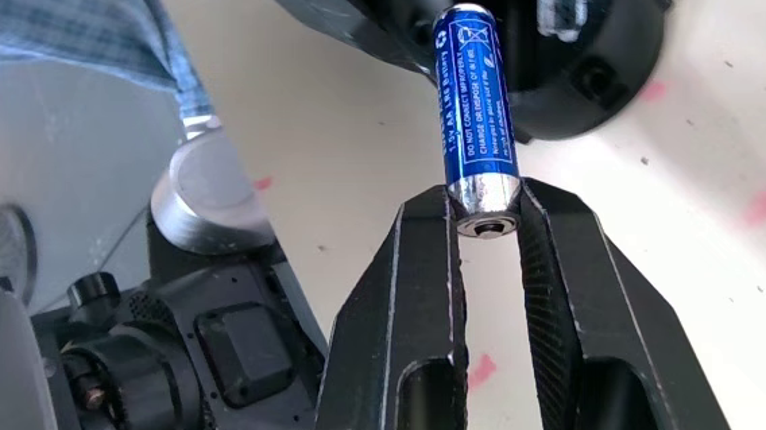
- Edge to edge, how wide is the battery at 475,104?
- 0.5 in
